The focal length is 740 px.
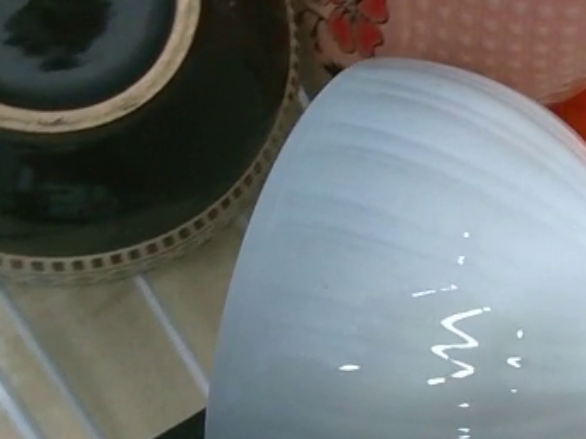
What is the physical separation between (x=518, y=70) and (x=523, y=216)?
58 millimetres

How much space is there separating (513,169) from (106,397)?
155 millimetres

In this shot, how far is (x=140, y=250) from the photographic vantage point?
0.171 metres

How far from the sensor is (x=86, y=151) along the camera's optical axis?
147 mm

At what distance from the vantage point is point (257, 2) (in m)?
0.165

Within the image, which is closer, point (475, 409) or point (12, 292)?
point (475, 409)

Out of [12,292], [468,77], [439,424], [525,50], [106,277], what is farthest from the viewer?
[12,292]

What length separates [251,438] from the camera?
4.21 inches

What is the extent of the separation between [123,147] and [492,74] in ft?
0.252

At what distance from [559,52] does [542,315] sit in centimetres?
6.8

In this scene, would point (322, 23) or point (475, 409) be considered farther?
point (322, 23)

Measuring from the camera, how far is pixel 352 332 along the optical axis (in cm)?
10.2

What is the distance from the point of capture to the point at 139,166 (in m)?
0.154

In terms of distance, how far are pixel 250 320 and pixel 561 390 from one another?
4.5cm

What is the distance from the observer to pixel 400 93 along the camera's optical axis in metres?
0.124

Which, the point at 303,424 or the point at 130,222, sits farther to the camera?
the point at 130,222

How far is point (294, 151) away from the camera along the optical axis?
0.118m

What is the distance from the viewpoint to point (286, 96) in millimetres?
180

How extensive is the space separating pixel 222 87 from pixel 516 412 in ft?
0.301

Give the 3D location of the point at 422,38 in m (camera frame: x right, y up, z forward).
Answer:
(0.029, 0.040, 0.162)

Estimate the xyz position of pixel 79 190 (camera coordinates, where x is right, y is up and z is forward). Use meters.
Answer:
(-0.039, 0.006, 0.153)

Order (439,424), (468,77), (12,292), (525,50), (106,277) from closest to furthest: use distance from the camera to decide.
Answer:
(439,424) < (468,77) < (525,50) < (106,277) < (12,292)

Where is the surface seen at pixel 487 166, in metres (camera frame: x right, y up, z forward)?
(0.030, 0.008, 0.111)
